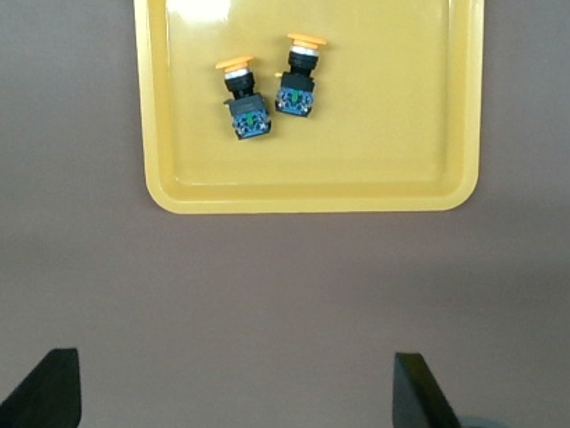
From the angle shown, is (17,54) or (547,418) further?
(547,418)

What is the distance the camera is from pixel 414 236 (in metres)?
0.58

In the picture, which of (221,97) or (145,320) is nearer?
(221,97)

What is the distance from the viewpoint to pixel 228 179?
57.3 cm

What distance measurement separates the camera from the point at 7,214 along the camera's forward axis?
0.59 meters

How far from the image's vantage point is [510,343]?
60.4 centimetres

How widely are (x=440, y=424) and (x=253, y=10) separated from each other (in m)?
0.48

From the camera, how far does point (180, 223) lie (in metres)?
0.59

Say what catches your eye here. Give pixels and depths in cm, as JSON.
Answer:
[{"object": "yellow tray", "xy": [307, 199], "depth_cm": 55.3}]

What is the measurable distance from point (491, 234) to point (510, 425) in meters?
0.23

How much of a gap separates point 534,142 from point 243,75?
304 mm

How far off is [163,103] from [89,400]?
1.188 feet

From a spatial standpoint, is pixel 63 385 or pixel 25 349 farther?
pixel 25 349

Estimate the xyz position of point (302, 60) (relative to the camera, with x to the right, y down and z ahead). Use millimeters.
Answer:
(17, -149, 513)

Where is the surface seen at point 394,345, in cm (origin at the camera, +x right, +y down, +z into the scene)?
(12.0, 14.4, 61.0)

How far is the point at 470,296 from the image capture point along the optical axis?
59.2cm

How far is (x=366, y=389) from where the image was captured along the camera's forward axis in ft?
2.05

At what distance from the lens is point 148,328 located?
0.62 m
